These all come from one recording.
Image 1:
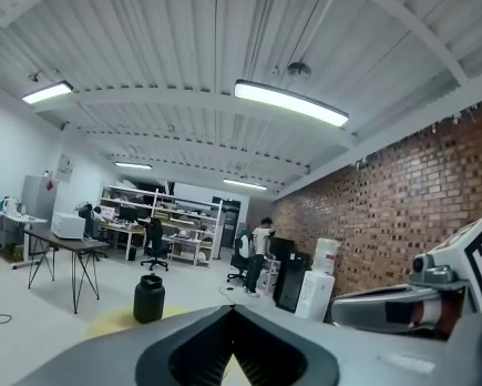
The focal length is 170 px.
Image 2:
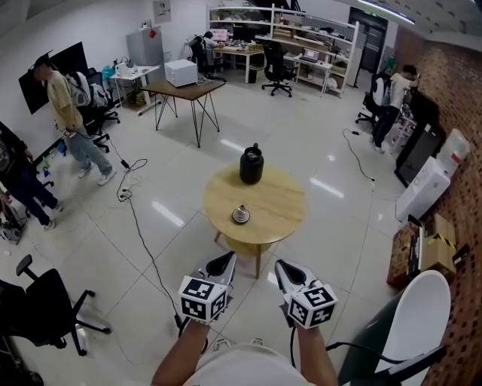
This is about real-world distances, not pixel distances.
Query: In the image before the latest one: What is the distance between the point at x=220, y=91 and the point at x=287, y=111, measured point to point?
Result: About 0.93 m.
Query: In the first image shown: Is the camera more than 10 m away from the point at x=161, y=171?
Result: No.
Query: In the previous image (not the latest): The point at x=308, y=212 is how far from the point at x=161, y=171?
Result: About 4.35 m.
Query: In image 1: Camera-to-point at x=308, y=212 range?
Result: About 3.22 m.
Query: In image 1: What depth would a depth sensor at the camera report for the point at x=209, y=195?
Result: About 5.30 m.
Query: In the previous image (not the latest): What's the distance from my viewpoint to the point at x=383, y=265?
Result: About 1.33 m.
